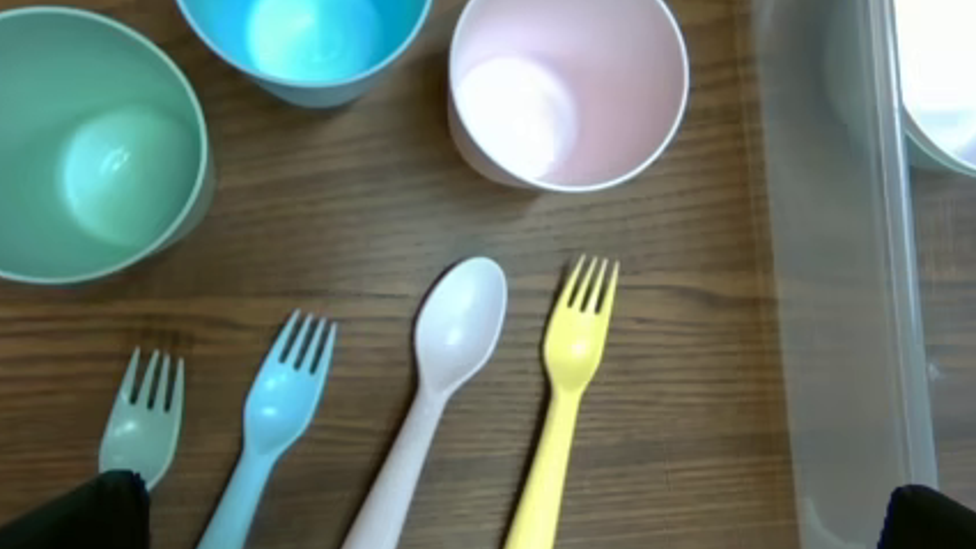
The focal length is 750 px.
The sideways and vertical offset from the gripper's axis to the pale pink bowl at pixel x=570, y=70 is 2 centimeters right and 0 centimeters up.
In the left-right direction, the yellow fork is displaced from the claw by 3 centimeters right.
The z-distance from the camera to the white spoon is 30 centimeters.
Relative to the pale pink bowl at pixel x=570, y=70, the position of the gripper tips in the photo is lower.
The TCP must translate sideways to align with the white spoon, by 2 centimeters left.
